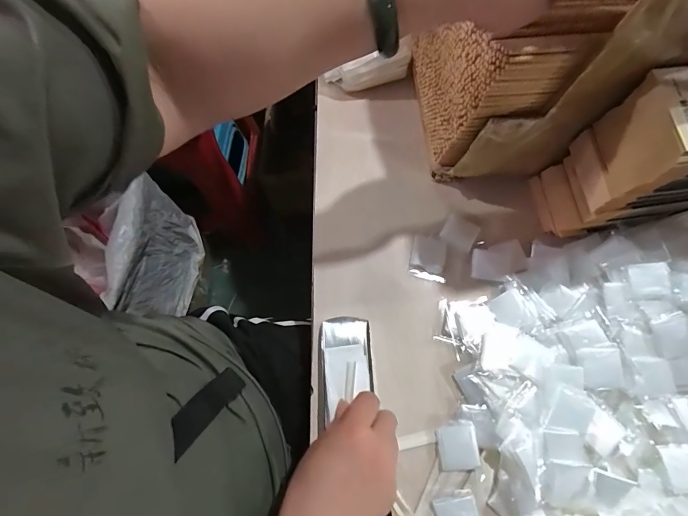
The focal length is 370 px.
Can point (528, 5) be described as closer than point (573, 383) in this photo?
Yes

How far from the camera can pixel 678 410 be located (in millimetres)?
361

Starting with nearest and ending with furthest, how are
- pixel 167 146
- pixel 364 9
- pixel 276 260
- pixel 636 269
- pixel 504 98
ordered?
pixel 364 9 → pixel 167 146 → pixel 504 98 → pixel 636 269 → pixel 276 260

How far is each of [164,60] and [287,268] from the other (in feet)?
2.87

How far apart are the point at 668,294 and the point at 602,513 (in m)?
0.23

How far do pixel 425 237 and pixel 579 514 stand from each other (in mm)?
309

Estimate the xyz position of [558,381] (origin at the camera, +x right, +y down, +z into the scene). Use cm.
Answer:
(21.6, 12.5, 36.9)

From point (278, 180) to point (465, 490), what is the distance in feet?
2.31

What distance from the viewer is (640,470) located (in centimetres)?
34.3

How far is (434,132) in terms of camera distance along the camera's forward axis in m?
0.44

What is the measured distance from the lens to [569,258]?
42.5 centimetres

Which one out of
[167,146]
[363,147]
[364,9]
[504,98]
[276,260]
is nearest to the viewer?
[364,9]

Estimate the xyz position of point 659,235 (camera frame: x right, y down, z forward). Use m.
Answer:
(0.344, -0.025, 0.399)

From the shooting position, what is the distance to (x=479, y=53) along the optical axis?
335 millimetres

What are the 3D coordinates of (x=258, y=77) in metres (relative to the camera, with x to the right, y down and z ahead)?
(-0.061, -0.129, 0.261)

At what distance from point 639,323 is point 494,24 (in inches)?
13.04

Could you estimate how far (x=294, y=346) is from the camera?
45.8 centimetres

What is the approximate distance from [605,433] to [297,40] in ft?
1.44

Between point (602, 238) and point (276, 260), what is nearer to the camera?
point (602, 238)

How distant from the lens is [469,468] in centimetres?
36.0

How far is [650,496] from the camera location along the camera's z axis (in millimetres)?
331

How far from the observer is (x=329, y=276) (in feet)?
1.42
